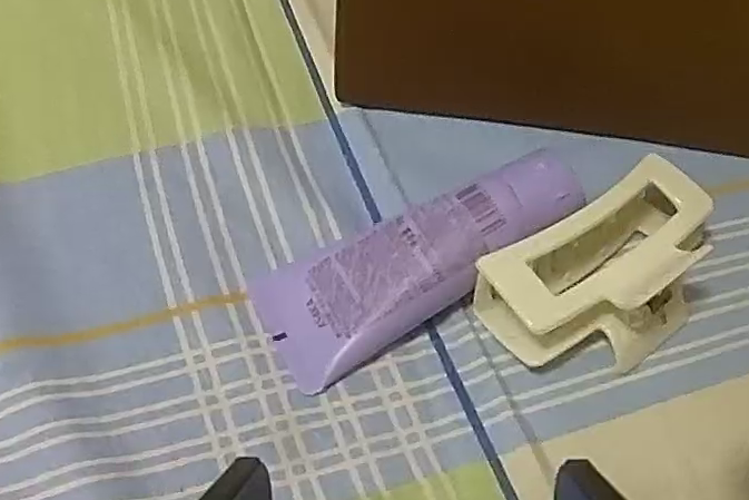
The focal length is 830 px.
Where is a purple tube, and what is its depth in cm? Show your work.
Location: (409, 267)
Edges: (275, 345), (573, 175)
Span in pixels = √((573 − 275)² + (345 − 175)²) = 343 px
True span ≈ 11.0 cm
Depth = focal length × true span / span in pixels = 830 × 11.0 / 343 = 26.6 cm
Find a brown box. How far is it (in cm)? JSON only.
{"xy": [716, 11], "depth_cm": 25.7}
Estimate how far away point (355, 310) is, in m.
0.26
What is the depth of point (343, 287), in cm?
26.1
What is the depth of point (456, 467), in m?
0.24
